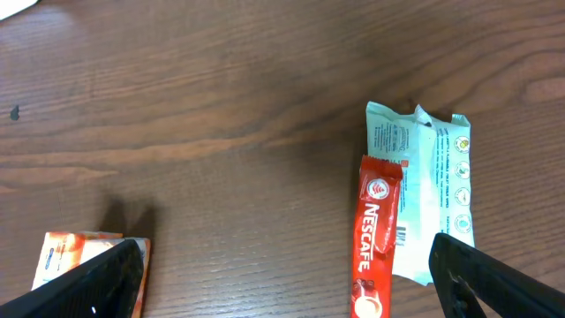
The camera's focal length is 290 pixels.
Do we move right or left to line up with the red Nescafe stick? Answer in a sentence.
It's right for the red Nescafe stick.
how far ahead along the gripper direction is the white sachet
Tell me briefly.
Roughly 111 millimetres ahead of the tips.
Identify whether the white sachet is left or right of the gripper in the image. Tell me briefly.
The white sachet? right.
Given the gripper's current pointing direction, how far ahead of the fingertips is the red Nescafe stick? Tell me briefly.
Roughly 86 millimetres.
